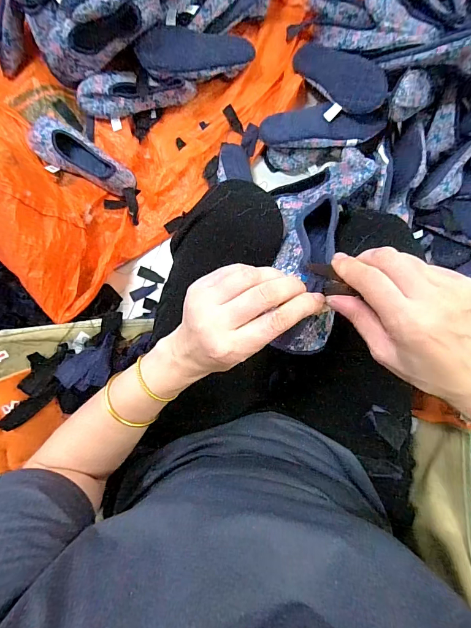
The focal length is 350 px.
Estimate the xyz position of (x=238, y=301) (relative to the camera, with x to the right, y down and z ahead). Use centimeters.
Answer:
(0.2, -0.9, 23.5)

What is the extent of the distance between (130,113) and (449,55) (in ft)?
2.165

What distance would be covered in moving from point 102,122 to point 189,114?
204 millimetres

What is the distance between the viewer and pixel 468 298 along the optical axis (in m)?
0.227

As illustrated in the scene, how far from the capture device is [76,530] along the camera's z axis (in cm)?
24.7

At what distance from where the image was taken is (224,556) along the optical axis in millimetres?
227

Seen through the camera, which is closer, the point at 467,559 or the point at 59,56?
the point at 467,559

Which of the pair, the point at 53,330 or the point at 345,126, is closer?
the point at 53,330

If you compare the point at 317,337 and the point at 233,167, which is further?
the point at 233,167

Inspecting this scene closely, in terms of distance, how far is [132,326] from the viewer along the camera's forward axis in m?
0.496

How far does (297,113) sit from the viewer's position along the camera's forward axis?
75.1 cm

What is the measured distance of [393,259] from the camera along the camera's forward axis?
23.4cm

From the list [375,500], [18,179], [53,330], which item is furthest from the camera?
[18,179]

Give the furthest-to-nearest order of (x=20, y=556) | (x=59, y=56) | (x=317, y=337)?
(x=59, y=56), (x=317, y=337), (x=20, y=556)

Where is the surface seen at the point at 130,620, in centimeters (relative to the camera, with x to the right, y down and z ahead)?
(-5.7, 16.6, 18.7)

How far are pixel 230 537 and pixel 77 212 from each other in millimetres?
732

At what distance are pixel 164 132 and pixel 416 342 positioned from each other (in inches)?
31.87

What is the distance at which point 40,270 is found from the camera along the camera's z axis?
667 millimetres

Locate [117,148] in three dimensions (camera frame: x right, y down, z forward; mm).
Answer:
(-278, -389, 814)

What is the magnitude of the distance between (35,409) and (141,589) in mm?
306

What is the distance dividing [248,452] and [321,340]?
0.495ft

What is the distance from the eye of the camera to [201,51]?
2.544ft

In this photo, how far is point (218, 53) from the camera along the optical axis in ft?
2.581
